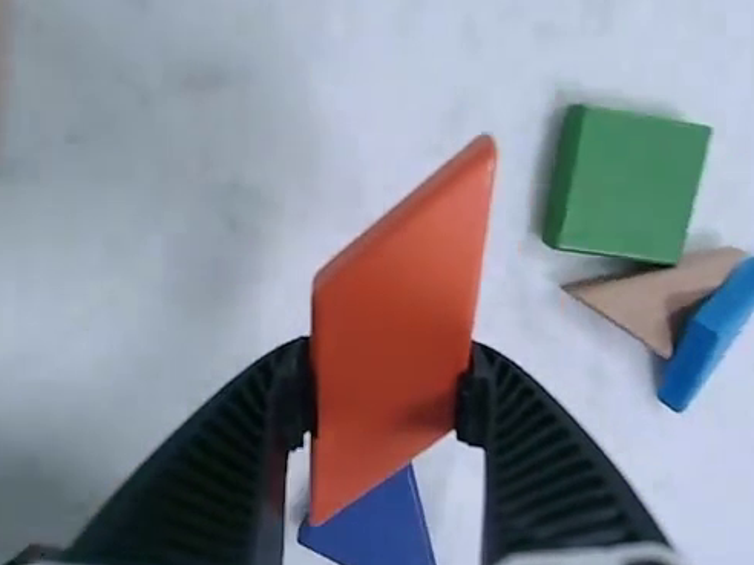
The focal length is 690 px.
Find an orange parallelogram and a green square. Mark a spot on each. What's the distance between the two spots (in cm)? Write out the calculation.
Orange parallelogram: pixel (396, 322), depth ~ 12.0 cm
Green square: pixel (629, 182), depth ~ 19.5 cm
Offset in the image plane ~ 7.3 cm
Depth offset = 19.5 - 12.0 = 7.5 cm
Total distance = sqrt(offset in the image plane**2 + depth offset**2) = sqrt(7.3**2 + 7.5**2) = 10.5 cm
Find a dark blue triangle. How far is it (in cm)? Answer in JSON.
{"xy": [377, 529], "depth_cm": 21.9}
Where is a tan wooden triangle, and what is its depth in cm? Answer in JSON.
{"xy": [650, 296], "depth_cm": 20.6}
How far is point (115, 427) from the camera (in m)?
0.21
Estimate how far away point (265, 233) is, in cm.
19.8
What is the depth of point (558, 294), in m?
0.21
